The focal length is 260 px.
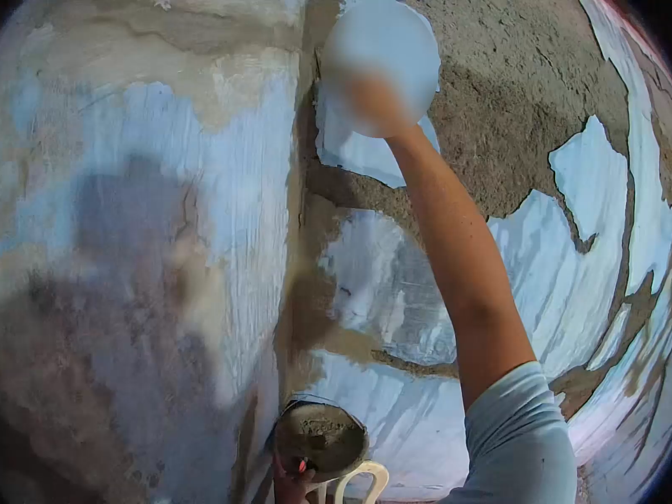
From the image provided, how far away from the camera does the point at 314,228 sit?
1.657 ft

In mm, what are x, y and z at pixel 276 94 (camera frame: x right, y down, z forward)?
(-79, -221, 304)

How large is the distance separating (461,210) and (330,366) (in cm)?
52.5

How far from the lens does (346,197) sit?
482mm

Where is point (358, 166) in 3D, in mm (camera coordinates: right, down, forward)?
(43, -157, 454)

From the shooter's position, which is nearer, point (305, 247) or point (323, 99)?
point (323, 99)

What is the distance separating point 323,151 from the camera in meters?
0.449

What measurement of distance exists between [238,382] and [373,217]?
0.373 metres

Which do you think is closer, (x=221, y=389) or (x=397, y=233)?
(x=221, y=389)

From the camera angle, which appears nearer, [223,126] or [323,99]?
[223,126]

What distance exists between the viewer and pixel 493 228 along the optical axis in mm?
440

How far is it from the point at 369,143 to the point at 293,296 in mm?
357

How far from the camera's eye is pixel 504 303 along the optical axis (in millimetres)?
220

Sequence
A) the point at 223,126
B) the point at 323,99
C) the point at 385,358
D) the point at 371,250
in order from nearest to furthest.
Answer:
the point at 223,126 → the point at 323,99 → the point at 371,250 → the point at 385,358

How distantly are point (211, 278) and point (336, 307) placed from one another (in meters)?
0.349

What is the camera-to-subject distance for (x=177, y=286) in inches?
7.46

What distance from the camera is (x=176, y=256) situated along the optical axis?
184 millimetres

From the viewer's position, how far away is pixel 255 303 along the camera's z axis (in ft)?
1.220

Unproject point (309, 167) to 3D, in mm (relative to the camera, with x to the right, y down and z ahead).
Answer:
(-49, -158, 464)

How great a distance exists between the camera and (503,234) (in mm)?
439

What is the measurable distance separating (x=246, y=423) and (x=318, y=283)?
326mm

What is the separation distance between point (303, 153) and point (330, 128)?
0.225 ft

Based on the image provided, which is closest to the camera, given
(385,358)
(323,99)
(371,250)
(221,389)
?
(221,389)
